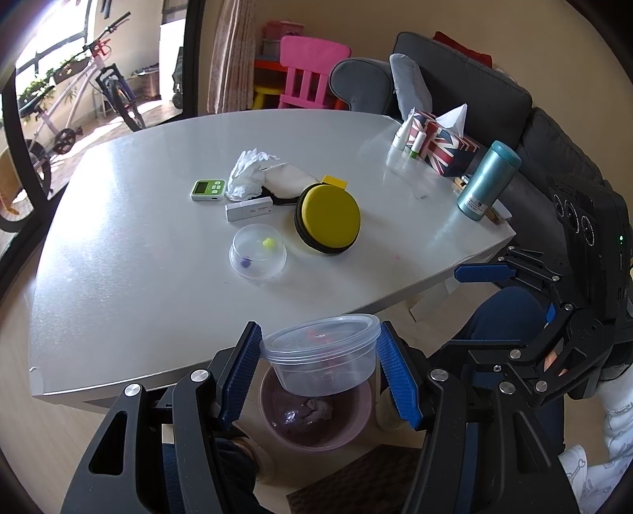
Query: how far between the surface at (x=235, y=172) and the surface at (x=115, y=243)
A. 1.8 centimetres B. 3.8 centimetres C. 8.2 centimetres D. 17.7 centimetres
Result: D
Query: Could you estimate how far the surface at (x=422, y=371) is from the camera?
A. 16.3 centimetres B. 7.8 centimetres C. 11.3 centimetres
Result: B
Query: Depth to the surface at (x=389, y=164), please.
A. 84.1 centimetres B. 44.4 centimetres
Result: B
Query: farther from camera: the surface at (x=209, y=99) or the surface at (x=304, y=412)?
A. the surface at (x=304, y=412) B. the surface at (x=209, y=99)
Result: B
